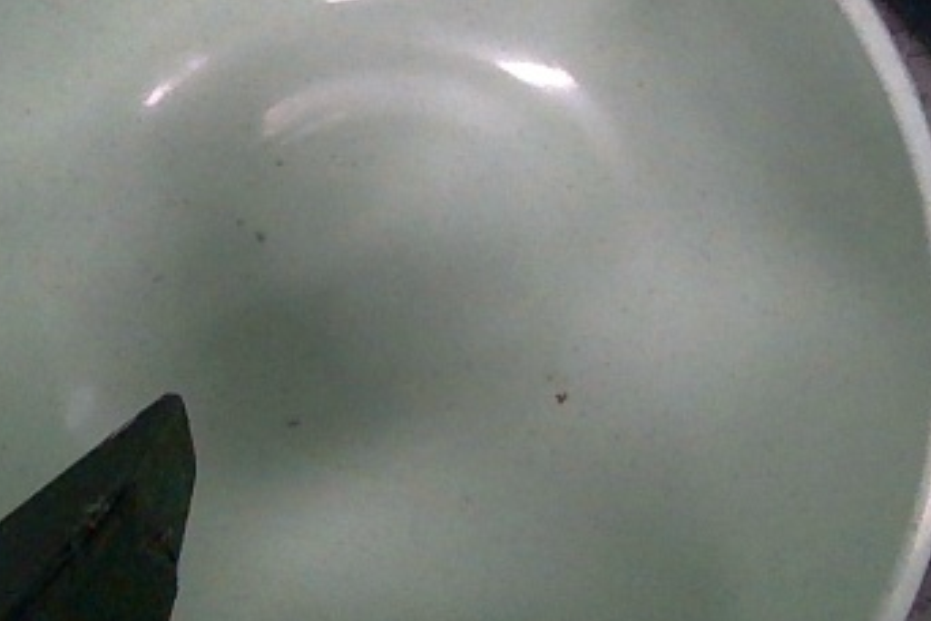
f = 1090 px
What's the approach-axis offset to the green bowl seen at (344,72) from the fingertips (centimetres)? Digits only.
7.7

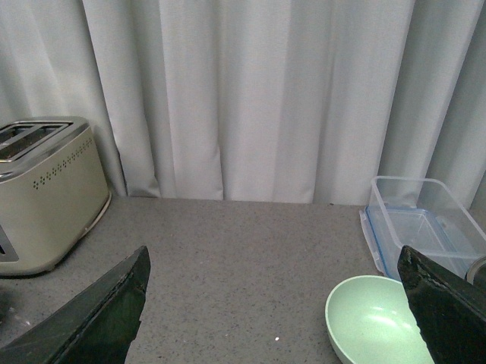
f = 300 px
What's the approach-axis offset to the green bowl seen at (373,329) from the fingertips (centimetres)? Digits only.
16.5

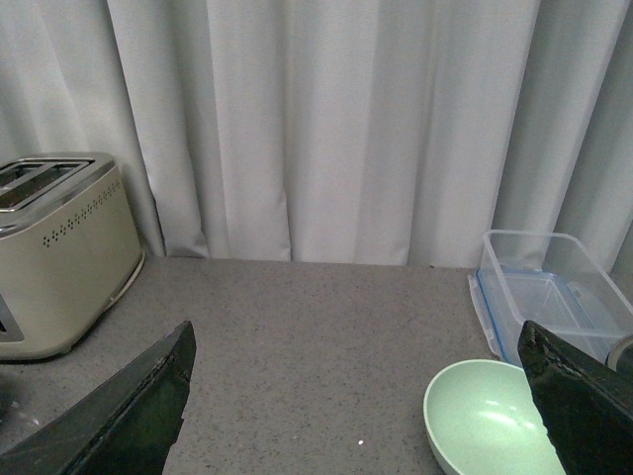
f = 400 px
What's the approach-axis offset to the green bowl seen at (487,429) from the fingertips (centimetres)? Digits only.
16.5

